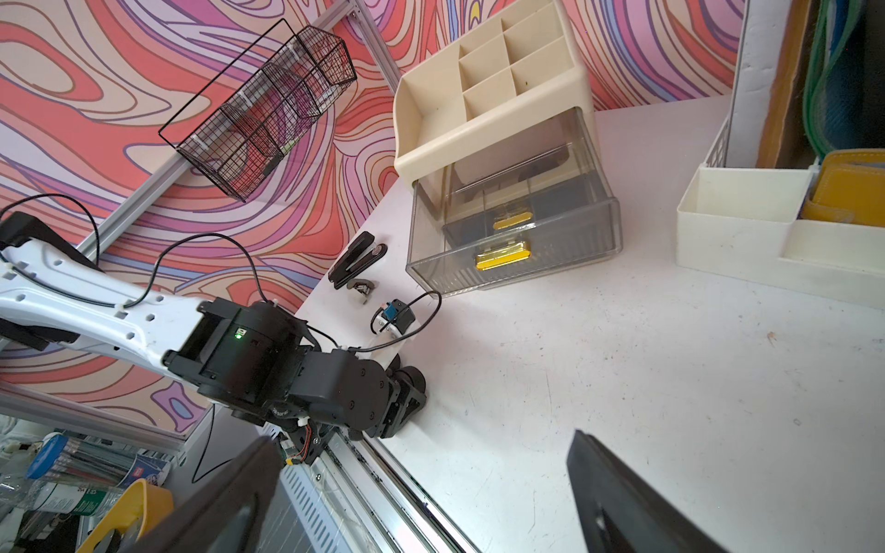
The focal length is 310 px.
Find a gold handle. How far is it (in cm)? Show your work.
Pixel: (514, 252)
Endpoints: (476, 264), (529, 248)
Size in pixels = sqrt((529 - 476)^2 + (264 - 248)^2) = 55 px
Real size: about 4.9 cm
Depth = focal length * real size / size in pixels = 310 * 4.9 / 55 = 27.6 cm
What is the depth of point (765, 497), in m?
0.257
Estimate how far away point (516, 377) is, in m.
0.414
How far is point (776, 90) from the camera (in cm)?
27.1
